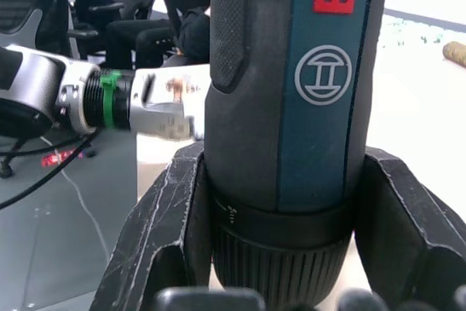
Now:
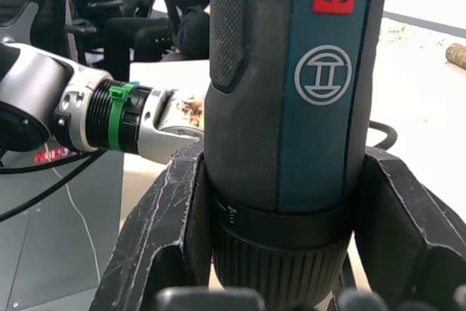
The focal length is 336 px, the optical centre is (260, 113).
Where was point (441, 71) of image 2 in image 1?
[438, 69]
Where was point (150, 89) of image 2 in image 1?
moved
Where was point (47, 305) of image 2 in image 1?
[61, 304]
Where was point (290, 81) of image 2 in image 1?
moved
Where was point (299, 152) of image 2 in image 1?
moved
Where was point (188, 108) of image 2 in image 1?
moved
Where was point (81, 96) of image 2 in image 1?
moved
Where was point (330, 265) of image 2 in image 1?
on the gripper
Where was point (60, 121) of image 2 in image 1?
moved
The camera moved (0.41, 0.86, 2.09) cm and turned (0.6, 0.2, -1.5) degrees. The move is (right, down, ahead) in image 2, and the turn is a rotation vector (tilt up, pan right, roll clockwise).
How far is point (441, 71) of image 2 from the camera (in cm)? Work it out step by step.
In image 1: (438, 69)
Lens distortion: small
Without the rotation = (438, 69) rotated by (-0.6, -0.2, 1.5) degrees = (437, 77)
Disparity in y = 77 - 71 = 6 px, too small to triangulate
Depth by eye ≈ 66.1 cm
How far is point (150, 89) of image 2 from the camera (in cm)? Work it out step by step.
In image 1: it moved, so can't triangulate
Depth by eye ≈ 25.9 cm
